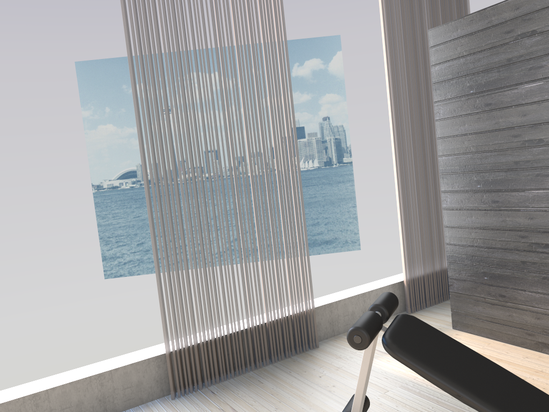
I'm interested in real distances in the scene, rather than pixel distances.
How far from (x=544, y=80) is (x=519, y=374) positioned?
1.67 meters

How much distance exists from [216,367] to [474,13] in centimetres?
276

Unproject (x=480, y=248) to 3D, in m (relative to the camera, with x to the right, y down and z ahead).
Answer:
(1.38, 0.28, 3.19)

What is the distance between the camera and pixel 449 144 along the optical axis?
3.29 meters

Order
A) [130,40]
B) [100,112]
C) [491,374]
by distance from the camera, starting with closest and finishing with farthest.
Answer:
[491,374] < [130,40] < [100,112]

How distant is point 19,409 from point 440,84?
322 centimetres

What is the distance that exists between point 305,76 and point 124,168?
1370cm

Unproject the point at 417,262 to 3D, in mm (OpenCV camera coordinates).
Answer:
(1185, 465, 3945)

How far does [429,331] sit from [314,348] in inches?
67.5

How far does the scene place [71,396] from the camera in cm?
261

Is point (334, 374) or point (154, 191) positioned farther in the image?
point (334, 374)

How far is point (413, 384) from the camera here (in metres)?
2.70

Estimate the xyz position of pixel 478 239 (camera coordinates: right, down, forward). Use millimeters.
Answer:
(1370, 225, 3193)

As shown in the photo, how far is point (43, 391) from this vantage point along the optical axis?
2534 millimetres

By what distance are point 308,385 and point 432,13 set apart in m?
3.16

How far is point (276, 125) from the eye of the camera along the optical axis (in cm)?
320

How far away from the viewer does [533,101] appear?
2.77 meters

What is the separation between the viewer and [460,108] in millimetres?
3176

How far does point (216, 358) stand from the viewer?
9.78 ft

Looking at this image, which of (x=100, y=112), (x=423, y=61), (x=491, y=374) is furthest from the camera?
(x=100, y=112)

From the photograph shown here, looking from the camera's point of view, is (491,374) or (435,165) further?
(435,165)

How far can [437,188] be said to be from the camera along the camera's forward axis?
161 inches

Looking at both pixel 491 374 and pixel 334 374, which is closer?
pixel 491 374
